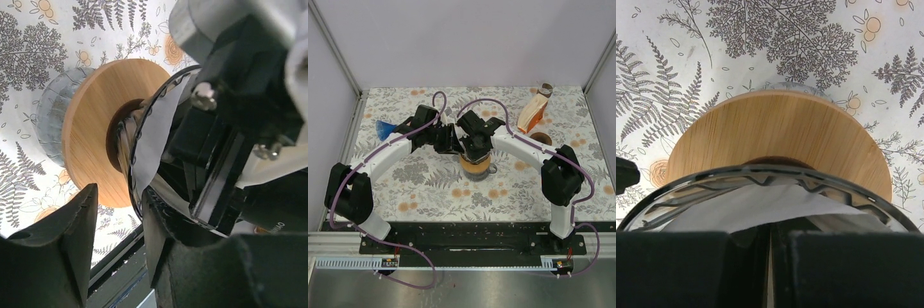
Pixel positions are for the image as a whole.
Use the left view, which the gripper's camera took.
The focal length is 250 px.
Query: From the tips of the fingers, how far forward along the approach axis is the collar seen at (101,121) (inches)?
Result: 2.0 inches
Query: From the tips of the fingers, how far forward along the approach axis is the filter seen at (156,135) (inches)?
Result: 0.7 inches
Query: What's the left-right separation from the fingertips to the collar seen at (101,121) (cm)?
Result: left by 1.2 centimeters
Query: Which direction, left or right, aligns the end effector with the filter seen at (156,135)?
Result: right
